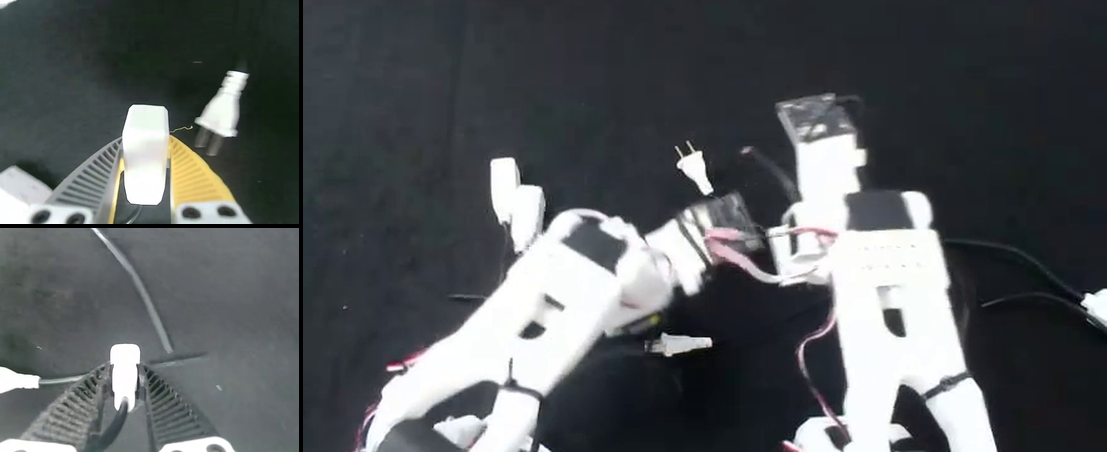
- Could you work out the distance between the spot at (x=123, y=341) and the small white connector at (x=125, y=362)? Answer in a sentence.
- The distance from the spot at (x=123, y=341) to the small white connector at (x=125, y=362) is 56mm.
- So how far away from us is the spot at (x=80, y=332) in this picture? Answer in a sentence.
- Judging by eye, the spot at (x=80, y=332) is 176mm from the camera.
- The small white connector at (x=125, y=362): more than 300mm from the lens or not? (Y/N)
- N.
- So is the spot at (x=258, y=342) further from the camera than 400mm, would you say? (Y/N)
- N.
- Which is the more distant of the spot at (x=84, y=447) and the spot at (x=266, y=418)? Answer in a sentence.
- Out of the spot at (x=84, y=447) and the spot at (x=266, y=418), the one further from the camera is the spot at (x=266, y=418).
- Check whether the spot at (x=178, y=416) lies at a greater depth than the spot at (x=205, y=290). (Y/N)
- N.
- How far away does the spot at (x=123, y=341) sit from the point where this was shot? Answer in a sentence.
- The camera's distance to the spot at (x=123, y=341) comes out to 179mm.
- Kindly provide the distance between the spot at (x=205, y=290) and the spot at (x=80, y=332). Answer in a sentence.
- As the crow flies, the spot at (x=205, y=290) to the spot at (x=80, y=332) is 95mm.
